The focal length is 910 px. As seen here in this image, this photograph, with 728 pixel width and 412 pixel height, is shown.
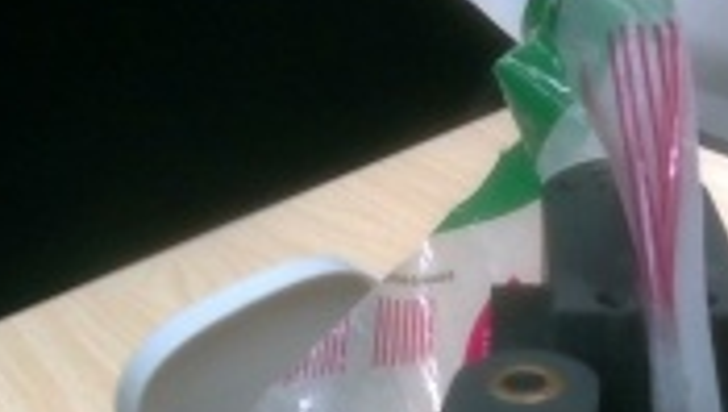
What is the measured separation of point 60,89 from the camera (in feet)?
2.743

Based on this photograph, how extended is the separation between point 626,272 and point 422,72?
1.014 metres

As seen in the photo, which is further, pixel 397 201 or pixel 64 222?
pixel 64 222

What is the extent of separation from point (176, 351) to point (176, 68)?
0.708 meters

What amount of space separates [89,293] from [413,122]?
23.46 inches

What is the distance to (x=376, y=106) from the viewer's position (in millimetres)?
1060

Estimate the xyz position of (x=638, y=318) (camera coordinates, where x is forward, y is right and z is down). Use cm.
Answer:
(8.1, 2.5, 1.0)

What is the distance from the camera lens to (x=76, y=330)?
544 mm

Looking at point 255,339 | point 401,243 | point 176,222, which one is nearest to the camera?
point 255,339

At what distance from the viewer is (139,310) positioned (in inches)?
21.71

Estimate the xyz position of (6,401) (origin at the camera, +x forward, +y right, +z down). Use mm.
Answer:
(499, -176, 98)

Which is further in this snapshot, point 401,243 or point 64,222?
point 64,222

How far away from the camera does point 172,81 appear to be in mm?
895

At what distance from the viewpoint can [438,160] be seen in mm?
664

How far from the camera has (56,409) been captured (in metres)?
0.488

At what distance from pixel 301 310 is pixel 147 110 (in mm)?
694

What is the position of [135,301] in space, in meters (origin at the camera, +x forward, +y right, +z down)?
(0.560, -0.129, 0.055)

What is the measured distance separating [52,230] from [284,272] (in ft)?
2.276

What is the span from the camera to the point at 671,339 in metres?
0.077

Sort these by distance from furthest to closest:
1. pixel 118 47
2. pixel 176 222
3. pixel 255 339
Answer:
pixel 176 222 > pixel 118 47 > pixel 255 339

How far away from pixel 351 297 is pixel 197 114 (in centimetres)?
71.1

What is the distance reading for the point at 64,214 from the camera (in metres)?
0.879
